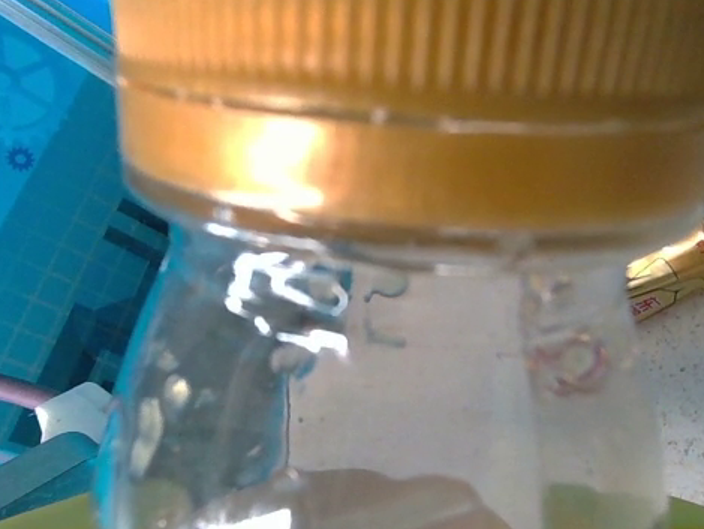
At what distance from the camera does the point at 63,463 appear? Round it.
0.13 metres

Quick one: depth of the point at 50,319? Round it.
0.70 metres

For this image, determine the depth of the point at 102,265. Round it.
0.75 metres

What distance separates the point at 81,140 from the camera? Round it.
0.76 metres

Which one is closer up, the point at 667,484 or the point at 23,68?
the point at 667,484

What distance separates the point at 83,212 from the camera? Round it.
0.75 metres

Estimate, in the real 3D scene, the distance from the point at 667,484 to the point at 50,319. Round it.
0.66 metres

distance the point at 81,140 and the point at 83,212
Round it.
0.10 metres

